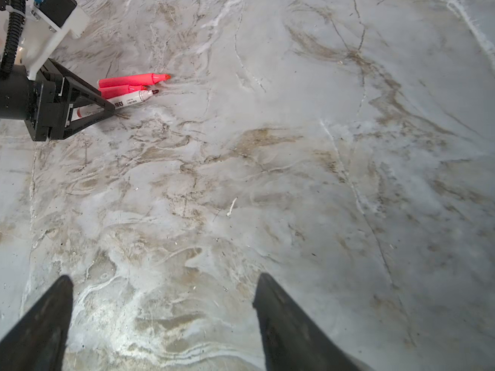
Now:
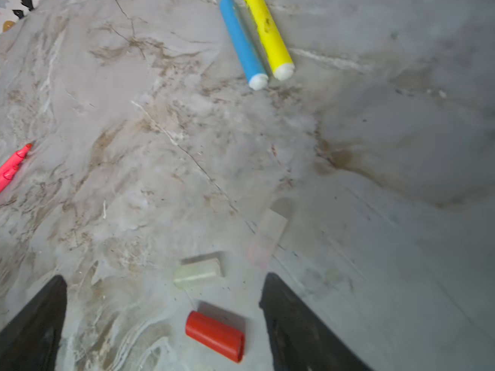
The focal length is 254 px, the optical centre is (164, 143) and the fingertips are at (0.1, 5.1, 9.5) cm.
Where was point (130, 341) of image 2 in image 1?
[207, 351]
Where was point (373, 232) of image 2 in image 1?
out of view
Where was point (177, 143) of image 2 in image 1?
[363, 212]
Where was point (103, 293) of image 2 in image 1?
[194, 284]
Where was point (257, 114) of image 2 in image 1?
out of view
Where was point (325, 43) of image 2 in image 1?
out of view
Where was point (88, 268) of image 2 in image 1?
[187, 248]
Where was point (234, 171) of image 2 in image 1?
[434, 303]
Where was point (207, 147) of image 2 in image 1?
[407, 248]
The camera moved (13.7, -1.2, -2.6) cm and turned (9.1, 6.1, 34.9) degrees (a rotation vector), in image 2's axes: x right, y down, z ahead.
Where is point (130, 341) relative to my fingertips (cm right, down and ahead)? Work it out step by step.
Same point in image 1: (207, 351)
Lens distortion: small
With the camera's turn undone = (207, 351) rotated by (-9.1, -6.1, -34.9) degrees = (319, 351)
Shift in x = 319 - 130 = 189 px
Pixels from centre = 319 - 164 = 155 px
Depth = (focal length * move right - pixels from centre * move ahead) / shift = (254 * 13.7 - 155 * (-2.6)) / 189 = (3479.8 - (-403)) / 189 = 3882.8 / 189 = 20.5 cm
Right of the camera ~ -2.8 cm
Down from the camera ~ 14.9 cm
From the fingertips = (right, down, depth) - fingertips = (-2.8, 14.9, 20.5) - (0.1, 5.1, 9.5) = (-2.9, 9.8, 11.0) cm
Would closing now pinch that exact spot? no
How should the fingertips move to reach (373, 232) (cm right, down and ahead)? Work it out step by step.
Same point in image 1: out of view, so can't triangulate
Estimated depth ~ 15.0 cm
Right of the camera ~ 12.4 cm
Down from the camera ~ 4.9 cm
From the fingertips = (right, down, depth) - fingertips = (12.4, 4.9, 15.0) - (0.1, 5.1, 9.5) = (12.3, -0.2, 5.5) cm
Would closing now pinch that exact spot? no
